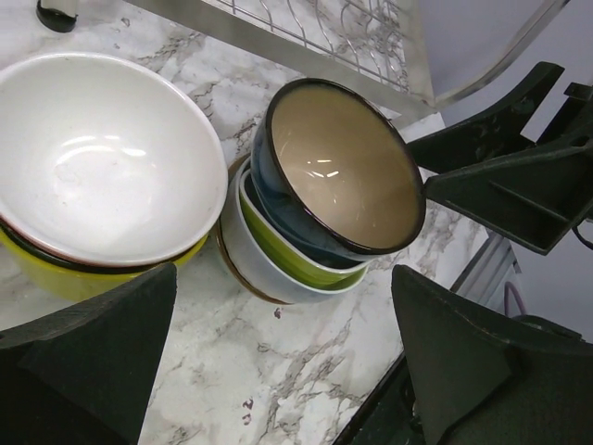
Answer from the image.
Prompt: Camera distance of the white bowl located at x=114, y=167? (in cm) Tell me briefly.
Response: About 21.9 centimeters from the camera.

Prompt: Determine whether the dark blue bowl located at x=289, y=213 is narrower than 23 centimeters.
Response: yep

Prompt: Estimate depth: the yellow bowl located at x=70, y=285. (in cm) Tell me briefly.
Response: Approximately 17.7 centimeters.

